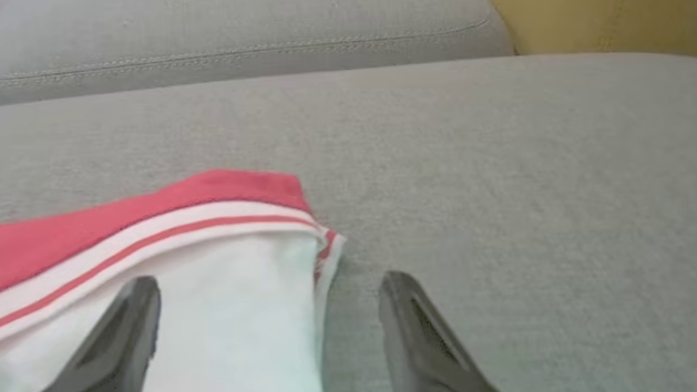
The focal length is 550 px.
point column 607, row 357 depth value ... 17.0 centimeters
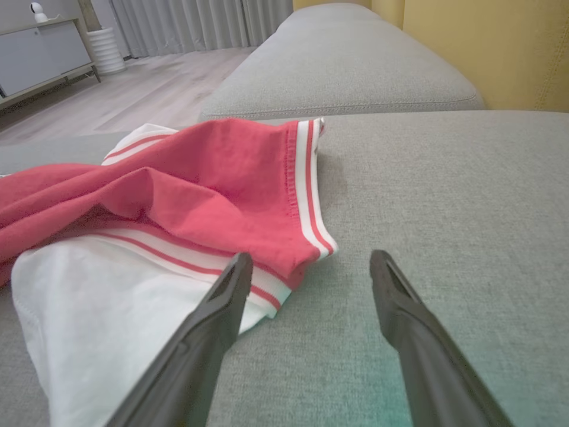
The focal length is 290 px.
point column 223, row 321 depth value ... 8.0 centimeters
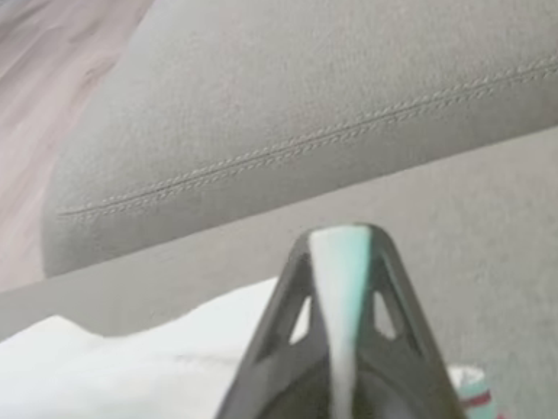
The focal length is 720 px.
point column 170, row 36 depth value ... 66.2 centimeters
